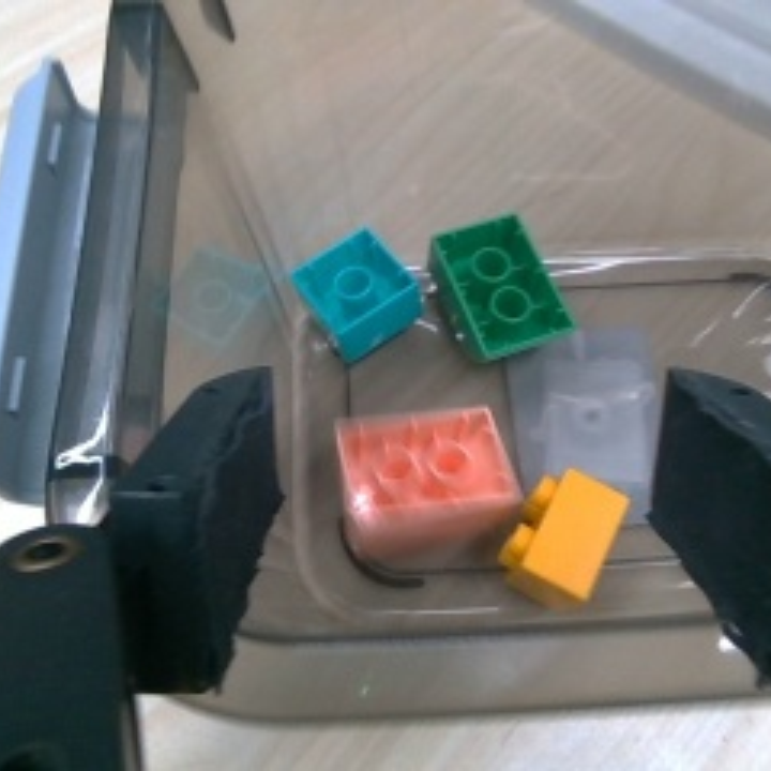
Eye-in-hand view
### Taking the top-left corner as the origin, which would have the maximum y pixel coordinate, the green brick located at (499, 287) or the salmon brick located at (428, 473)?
the salmon brick

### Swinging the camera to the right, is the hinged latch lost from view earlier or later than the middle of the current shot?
earlier

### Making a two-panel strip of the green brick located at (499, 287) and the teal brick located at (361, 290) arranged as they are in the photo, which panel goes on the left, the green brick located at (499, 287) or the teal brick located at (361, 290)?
the teal brick

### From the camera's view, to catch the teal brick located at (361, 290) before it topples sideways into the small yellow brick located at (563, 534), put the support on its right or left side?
right

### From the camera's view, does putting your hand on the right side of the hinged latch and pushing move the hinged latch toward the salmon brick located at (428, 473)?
no

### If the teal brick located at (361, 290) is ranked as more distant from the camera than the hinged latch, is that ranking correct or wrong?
correct

